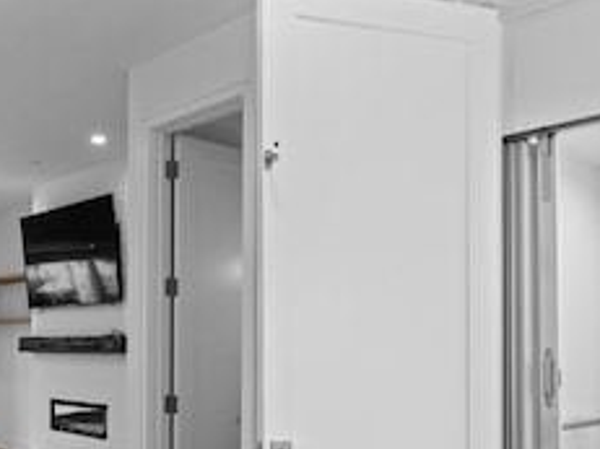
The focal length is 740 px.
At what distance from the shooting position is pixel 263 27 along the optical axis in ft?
7.95

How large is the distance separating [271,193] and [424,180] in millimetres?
566

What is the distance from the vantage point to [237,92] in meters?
3.71

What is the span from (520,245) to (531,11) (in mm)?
810

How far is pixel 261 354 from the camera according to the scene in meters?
2.28

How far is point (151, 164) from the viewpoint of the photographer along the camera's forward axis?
4.13 meters

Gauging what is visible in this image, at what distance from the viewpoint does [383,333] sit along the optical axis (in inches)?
98.8

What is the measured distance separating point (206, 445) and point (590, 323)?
2.09 metres

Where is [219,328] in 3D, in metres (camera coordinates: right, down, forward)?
(-0.49, 0.62, 4.31)

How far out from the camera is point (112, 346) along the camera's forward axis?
6015 millimetres

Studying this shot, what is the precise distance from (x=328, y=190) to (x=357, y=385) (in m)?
0.63

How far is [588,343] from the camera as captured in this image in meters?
3.99

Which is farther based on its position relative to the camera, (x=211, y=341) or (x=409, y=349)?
(x=211, y=341)

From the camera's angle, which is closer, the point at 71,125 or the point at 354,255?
the point at 354,255

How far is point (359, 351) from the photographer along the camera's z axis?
2.46 metres

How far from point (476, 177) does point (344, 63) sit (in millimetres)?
612

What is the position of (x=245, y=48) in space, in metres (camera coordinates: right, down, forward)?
(-0.29, -0.81, 3.71)

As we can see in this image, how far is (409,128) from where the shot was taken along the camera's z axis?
2.65 metres

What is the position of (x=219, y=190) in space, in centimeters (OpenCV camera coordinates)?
(-50, -18, 443)

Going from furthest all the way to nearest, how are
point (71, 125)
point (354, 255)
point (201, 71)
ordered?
point (71, 125), point (201, 71), point (354, 255)

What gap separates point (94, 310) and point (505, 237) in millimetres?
4407

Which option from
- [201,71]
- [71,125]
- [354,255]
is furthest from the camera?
[71,125]
